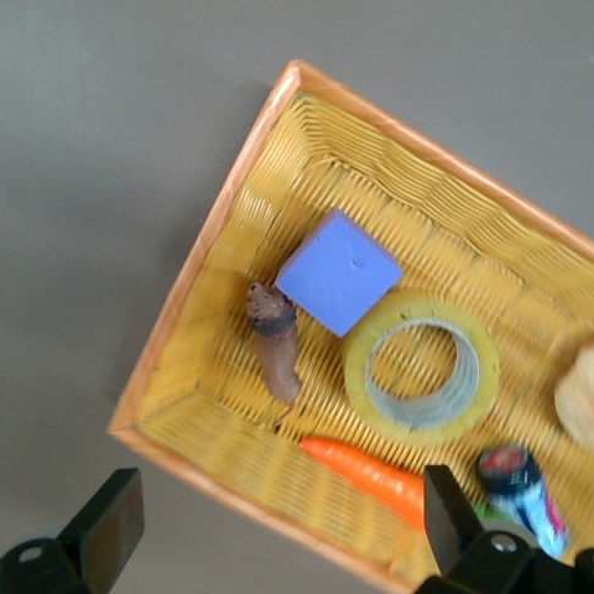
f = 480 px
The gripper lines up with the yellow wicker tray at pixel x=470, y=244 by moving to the right.
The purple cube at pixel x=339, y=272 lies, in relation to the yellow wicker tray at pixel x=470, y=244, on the left side of it in the image.
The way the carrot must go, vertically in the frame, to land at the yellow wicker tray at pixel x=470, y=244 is up.
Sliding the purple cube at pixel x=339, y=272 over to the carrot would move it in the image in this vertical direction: down.
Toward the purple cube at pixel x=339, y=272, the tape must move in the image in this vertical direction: up.
